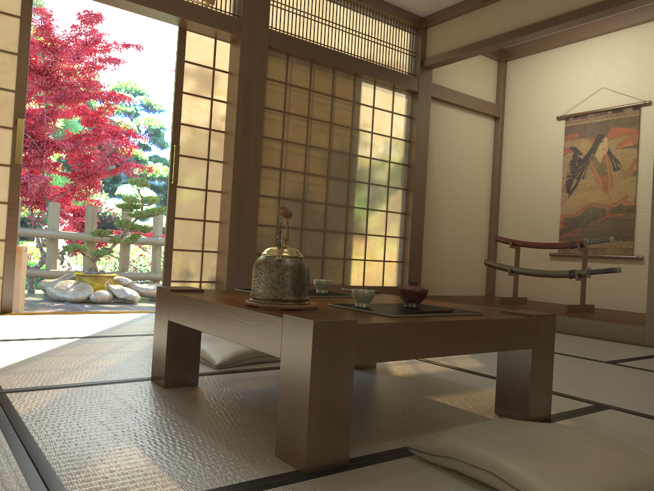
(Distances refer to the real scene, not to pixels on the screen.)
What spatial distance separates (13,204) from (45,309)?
138 centimetres

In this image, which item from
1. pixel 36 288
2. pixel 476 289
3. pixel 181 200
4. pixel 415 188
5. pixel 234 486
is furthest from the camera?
pixel 36 288

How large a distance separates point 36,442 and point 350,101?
449 cm

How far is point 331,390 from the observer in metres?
1.33

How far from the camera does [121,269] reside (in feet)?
22.2

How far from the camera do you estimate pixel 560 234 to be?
5987 mm

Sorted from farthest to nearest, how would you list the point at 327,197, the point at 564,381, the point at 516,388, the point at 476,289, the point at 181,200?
the point at 476,289 > the point at 327,197 > the point at 181,200 > the point at 564,381 > the point at 516,388

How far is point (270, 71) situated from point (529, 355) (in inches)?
147

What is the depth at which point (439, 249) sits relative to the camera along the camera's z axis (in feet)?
20.2

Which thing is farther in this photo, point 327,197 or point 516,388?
point 327,197

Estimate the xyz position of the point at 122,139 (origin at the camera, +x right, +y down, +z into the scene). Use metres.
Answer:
(-2.84, -1.48, 7.87)

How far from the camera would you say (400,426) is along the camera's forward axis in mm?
1701

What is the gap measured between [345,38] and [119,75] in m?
6.36

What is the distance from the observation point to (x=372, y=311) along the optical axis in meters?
1.63

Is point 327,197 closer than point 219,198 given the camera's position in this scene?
No

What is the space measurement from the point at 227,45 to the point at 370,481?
4197 millimetres

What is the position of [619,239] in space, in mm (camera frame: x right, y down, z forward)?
(2833, -59, 5492)

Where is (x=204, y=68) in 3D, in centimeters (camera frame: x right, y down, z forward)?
(-100, -144, 461)

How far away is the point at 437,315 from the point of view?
5.49 feet

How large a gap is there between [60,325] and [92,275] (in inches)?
107

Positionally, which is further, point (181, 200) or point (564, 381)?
point (181, 200)

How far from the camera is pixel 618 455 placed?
4.32 ft

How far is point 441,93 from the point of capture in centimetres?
601
